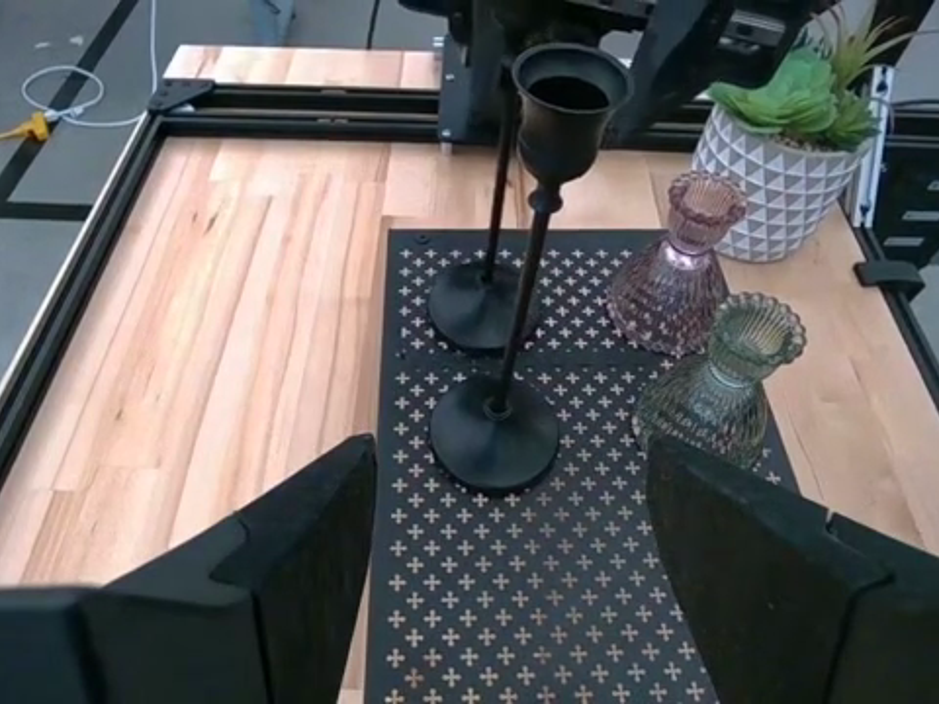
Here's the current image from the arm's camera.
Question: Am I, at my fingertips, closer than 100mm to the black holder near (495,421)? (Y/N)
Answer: N

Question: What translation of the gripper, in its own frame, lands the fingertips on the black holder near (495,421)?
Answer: right: 8mm, down: 87mm and forward: 201mm

